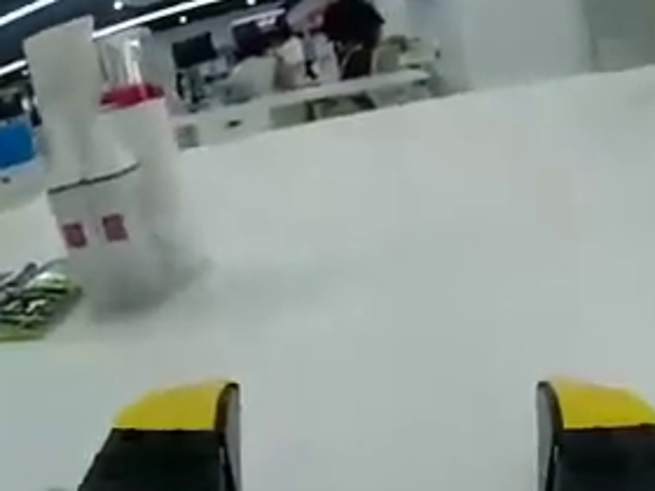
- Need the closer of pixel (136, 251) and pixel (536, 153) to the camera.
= pixel (136, 251)
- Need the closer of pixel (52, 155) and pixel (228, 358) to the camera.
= pixel (228, 358)
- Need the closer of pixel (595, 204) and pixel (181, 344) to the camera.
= pixel (181, 344)
